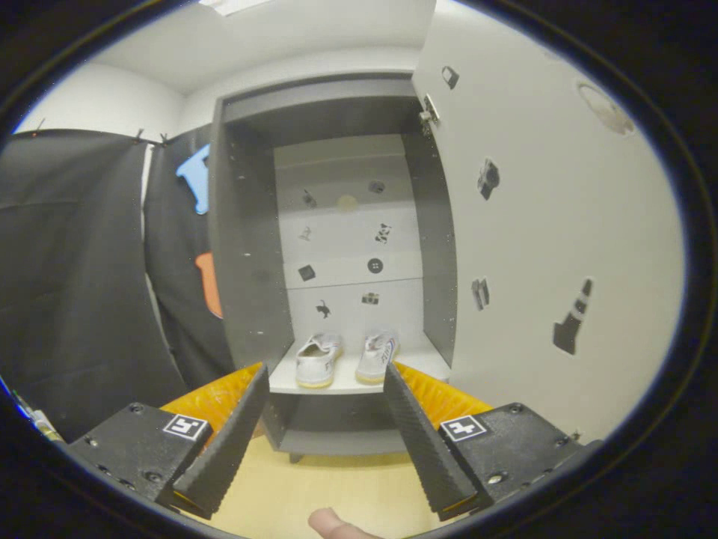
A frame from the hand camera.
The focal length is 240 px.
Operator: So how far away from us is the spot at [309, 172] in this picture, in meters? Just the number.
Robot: 0.596
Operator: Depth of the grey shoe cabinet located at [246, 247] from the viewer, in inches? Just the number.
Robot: 15.7
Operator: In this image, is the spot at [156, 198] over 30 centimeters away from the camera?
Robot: Yes.
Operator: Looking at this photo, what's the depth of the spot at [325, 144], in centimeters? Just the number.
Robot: 58.8
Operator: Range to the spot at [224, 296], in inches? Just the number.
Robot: 12.3
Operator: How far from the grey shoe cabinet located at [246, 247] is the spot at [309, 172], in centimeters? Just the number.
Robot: 32.8
